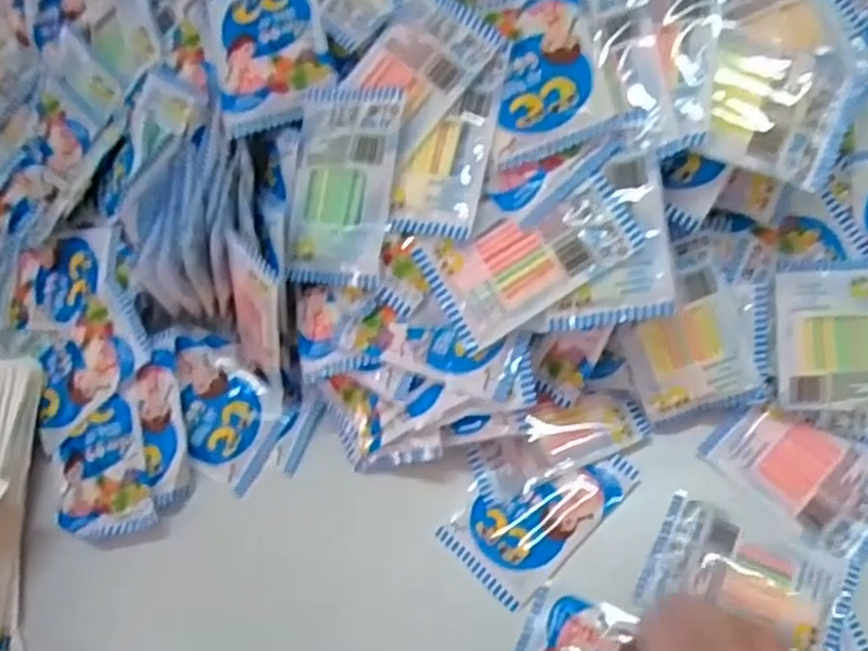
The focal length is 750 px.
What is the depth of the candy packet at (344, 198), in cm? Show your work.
Endpoints: (354, 88), (329, 284)
Actual size ~ 10.5 cm
Size in pixels = sqrt((354 - 329)**2 + (284 - 88)**2) = 198 px
Distance = focal length * actual size / size in pixels = 750 * 10.5 / 198 = 39.8 cm
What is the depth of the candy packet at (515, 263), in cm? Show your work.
Endpoints: (441, 310), (624, 204)
Actual size ~ 10.7 cm
Size in pixels = sqrt((624 - 441)**2 + (310 - 204)**2) = 211 px
Distance = focal length * actual size / size in pixels = 750 * 10.7 / 211 = 38.0 cm
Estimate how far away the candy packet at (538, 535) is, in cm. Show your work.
Endpoints: (625, 457), (492, 596)
Actual size ~ 10.8 cm
Size in pixels = sqrt((625 - 492)**2 + (596 - 457)**2) = 192 px
Distance = focal length * actual size / size in pixels = 750 * 10.8 / 192 = 42.2 cm
